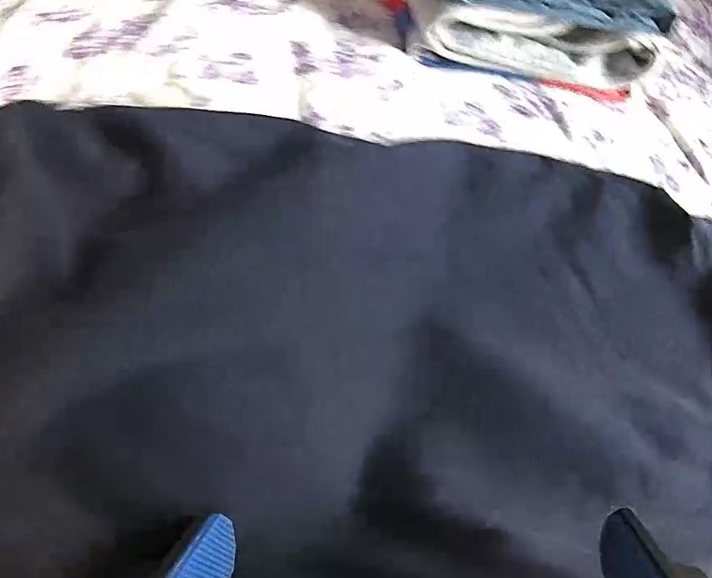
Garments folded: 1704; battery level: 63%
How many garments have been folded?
1704 garments

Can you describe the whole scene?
A large piece of dark fabric is spread out over a white sheet with purple flowers. Folded cloth items sit at the top of the view, and two gripper tips show at the bottom edge.

Pixel (x=637, y=289) vs the bed @ (x=172, y=62): is the first one farther from the camera? Return a boolean.
False

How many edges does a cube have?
12 edges

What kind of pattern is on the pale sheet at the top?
Purple floral print

How far away does the point @ (x=337, y=353) sit from the point where this was shot? Round it.
16cm

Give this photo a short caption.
Gripper above a spread of fabric

How far would I have to move to get from pixel (x=478, y=336) to the bed @ (x=172, y=62) in a straight line? Round it.
24cm

